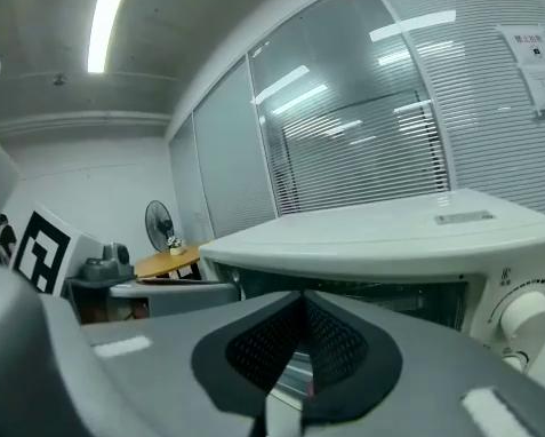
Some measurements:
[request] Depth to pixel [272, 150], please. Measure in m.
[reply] About 1.150 m.
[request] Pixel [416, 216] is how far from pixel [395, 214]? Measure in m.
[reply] About 0.035 m.
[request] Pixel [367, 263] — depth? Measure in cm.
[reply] About 10.0 cm.
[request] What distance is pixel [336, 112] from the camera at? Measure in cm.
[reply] About 78.4 cm.
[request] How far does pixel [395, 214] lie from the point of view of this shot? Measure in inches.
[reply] About 6.8 in.
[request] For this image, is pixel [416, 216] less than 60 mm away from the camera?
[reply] No.
